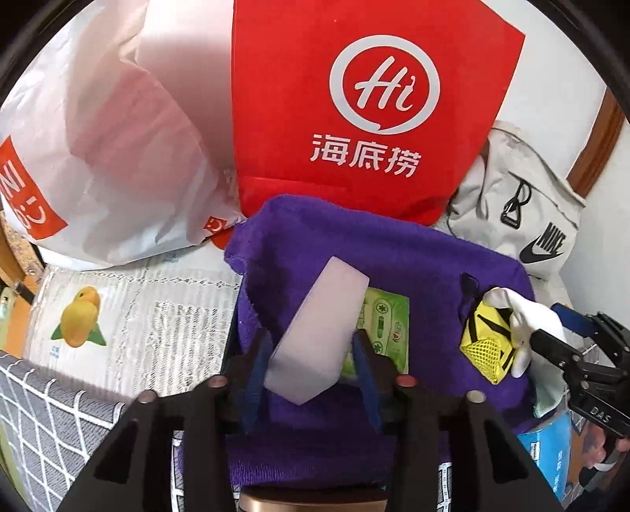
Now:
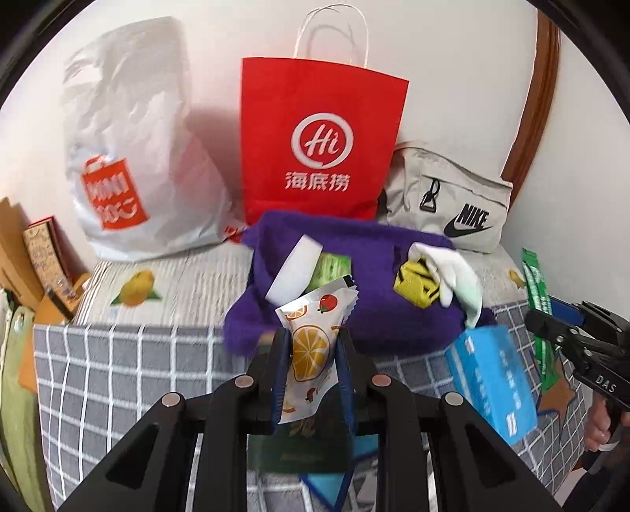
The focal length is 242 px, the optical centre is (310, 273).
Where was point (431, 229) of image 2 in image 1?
[506, 249]
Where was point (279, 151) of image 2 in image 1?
[304, 93]
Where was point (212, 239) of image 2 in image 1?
[179, 244]
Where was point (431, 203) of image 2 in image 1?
[515, 215]
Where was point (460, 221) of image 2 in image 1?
[539, 244]
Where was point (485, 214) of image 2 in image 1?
[563, 237]
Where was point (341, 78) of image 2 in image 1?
out of view
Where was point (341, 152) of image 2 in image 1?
[416, 111]
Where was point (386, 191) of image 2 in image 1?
[460, 185]
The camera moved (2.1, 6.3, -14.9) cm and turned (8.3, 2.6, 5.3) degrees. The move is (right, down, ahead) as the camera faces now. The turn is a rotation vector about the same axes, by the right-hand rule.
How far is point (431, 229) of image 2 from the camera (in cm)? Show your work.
Same point in image 1: (506, 249)
Lens distortion: too large to triangulate
Depth ≈ 40.2 cm
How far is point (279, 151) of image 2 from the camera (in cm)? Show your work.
Same point in image 1: (304, 93)
Lens distortion: too large to triangulate
Depth ≈ 30.4 cm
